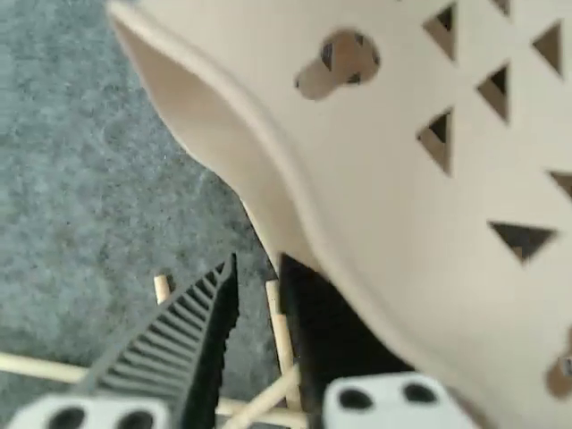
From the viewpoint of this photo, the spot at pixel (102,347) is 15 cm away.
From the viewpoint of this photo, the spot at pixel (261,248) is 16 cm away.
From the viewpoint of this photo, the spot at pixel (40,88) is 16 cm away.
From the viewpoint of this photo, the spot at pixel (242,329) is 15 cm away.
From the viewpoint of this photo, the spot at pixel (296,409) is 15 cm away.
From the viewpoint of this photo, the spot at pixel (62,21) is 16 cm away.
